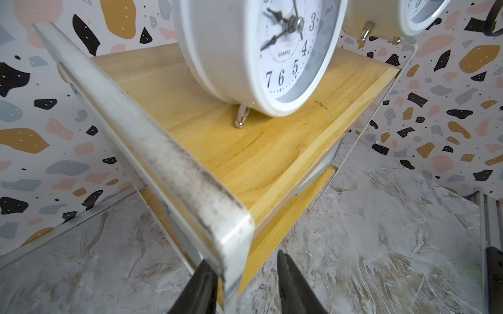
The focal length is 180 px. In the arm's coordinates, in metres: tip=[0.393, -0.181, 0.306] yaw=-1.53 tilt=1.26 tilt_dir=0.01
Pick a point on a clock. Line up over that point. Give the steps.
Clock: at (257, 47)
Going straight down, the gripper lands at: (248, 263)
Offset right in the picture: about -0.003 m
Offset up in the picture: about 0.044 m
Picture right, in the arm's axes = (cos(yaw), sin(yaw)) = (cos(-1.53), sin(-1.53)) = (0.041, -0.999)
Picture up, in the arm's axes = (-sin(yaw), cos(yaw)) = (0.999, 0.041)
Move = offset right * picture right + offset up * picture up = -0.003 * (0.041, -0.999) + 0.044 * (0.999, 0.041) = (0.044, 0.005) m
Goal = tip + move = (0.393, -0.181) + (0.044, 0.005) = (0.437, -0.176) m
Distance to move = sqrt(0.044^2 + 0.005^2) = 0.044 m
Lined up to begin with (within 0.02 m)? 0.044 >= 0.02, so no
